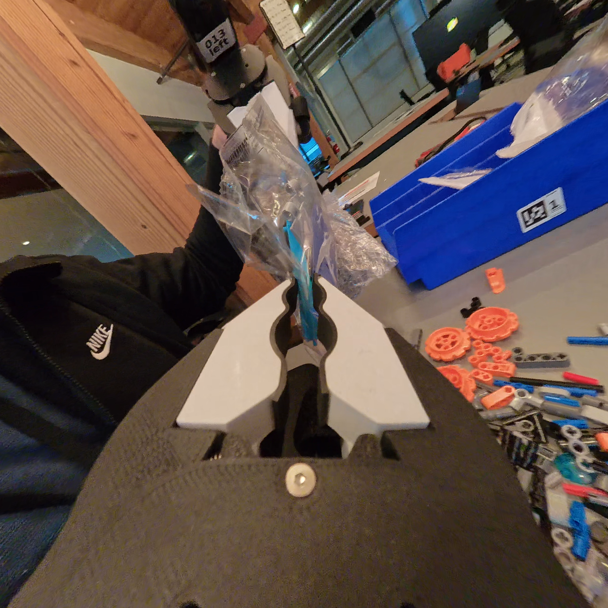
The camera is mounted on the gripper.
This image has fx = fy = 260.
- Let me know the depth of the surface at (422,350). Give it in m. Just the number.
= 0.268
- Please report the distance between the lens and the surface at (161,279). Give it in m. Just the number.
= 0.422
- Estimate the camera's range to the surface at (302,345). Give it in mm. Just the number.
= 432
